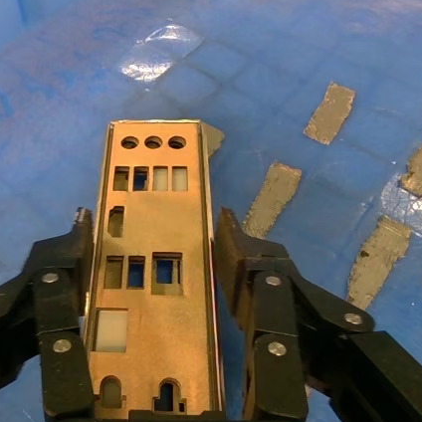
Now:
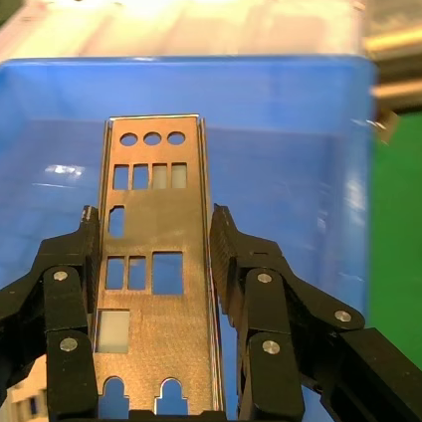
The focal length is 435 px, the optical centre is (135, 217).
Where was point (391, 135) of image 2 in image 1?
out of view
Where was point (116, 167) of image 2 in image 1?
moved
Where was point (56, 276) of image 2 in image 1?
on the gripper
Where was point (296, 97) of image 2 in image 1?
out of view
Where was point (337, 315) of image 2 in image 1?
on the gripper
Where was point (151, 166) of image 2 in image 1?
moved
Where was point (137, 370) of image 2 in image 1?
moved
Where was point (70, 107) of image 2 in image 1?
out of view
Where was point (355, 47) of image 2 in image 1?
out of view
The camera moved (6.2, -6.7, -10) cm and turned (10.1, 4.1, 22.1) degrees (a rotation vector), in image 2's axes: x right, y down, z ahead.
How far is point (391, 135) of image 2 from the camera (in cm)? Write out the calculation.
In image 1: out of view, so can't triangulate
Depth by eye ≈ 70.5 cm
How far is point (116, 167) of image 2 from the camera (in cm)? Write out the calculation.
In image 1: it moved, so can't triangulate
Depth by eye ≈ 18.7 cm
